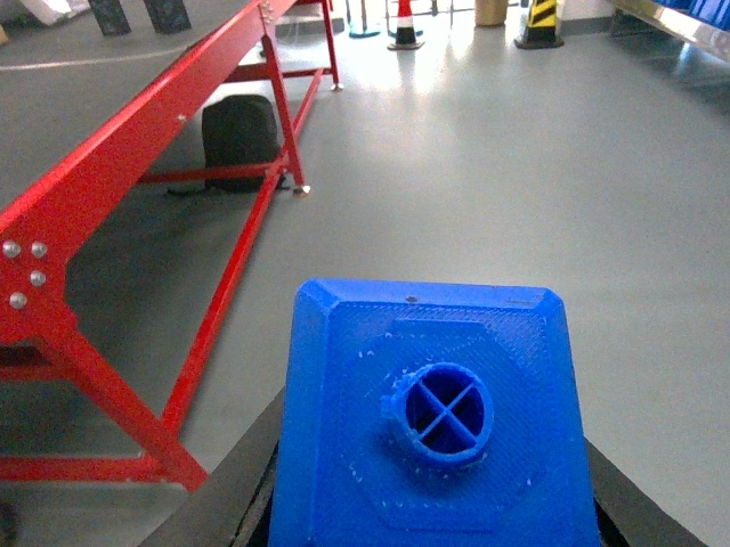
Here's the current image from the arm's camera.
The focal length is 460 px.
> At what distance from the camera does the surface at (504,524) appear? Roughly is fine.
I'd estimate 0.06 meters.
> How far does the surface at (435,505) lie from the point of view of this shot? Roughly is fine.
Maybe 0.06 meters.
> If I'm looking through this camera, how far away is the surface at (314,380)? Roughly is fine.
Close to 0.06 meters.
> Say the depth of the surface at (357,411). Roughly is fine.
It's 0.06 meters away.
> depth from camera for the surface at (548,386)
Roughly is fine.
Looks like 0.07 meters.
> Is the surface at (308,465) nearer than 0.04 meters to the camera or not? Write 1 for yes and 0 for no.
0
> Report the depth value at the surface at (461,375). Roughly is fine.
About 0.06 meters from the camera.
